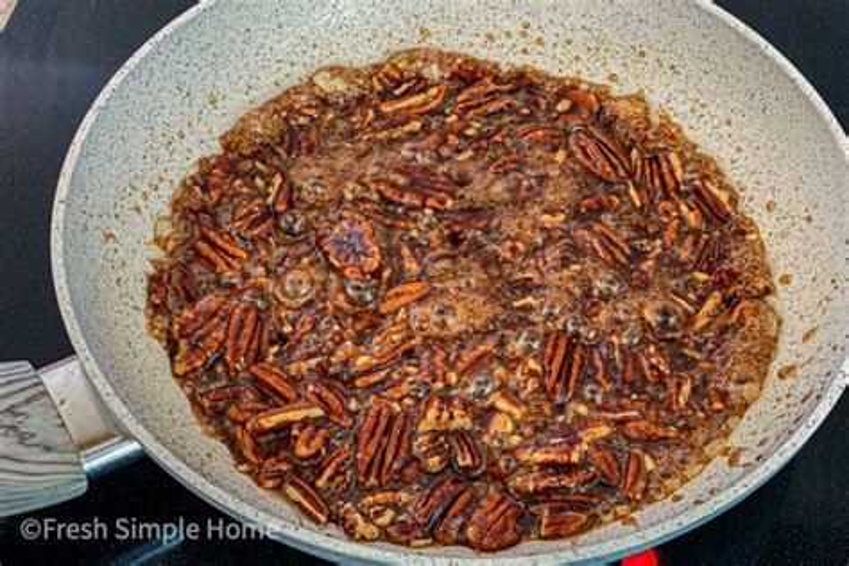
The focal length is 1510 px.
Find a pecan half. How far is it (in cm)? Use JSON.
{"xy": [550, 480], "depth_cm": 52.9}
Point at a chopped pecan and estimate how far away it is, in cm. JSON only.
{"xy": [351, 246], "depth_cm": 57.9}
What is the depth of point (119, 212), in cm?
58.3
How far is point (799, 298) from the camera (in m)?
0.576
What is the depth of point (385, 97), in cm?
63.9
